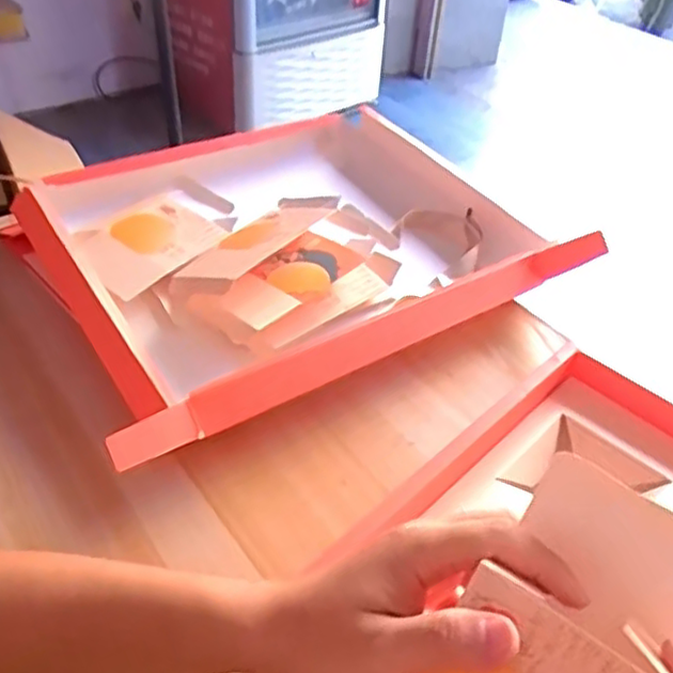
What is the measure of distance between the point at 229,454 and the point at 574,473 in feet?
0.935

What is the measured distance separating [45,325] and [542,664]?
55.1 centimetres

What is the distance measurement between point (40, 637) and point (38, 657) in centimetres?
1.4

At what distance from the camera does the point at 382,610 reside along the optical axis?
31.9 centimetres

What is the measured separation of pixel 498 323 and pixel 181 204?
13.80 inches

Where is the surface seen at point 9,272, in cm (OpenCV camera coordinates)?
(-34.2, -6.7, 74.5)

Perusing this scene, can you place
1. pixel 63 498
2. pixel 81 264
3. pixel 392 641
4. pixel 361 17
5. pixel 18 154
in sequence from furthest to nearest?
pixel 361 17 > pixel 18 154 > pixel 81 264 > pixel 63 498 > pixel 392 641

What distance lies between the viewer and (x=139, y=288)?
643 mm

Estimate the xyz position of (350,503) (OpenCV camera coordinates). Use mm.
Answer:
(10, 122, 530)

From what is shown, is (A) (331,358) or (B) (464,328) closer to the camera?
(A) (331,358)

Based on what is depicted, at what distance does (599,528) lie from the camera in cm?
32.5

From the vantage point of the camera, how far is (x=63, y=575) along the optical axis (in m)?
0.373

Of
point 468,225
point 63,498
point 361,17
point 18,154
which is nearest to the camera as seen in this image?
point 63,498

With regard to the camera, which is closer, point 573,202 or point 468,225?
point 468,225

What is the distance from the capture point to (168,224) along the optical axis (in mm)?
721

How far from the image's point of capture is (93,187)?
742 mm

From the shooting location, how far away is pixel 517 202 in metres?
2.435

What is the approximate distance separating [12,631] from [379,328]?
0.350 m

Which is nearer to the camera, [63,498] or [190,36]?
[63,498]

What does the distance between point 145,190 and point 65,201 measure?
0.087m

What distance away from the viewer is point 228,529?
516 millimetres

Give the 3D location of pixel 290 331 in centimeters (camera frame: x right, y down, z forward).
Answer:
(-4.0, -0.4, 61.9)

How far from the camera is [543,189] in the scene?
255.8cm
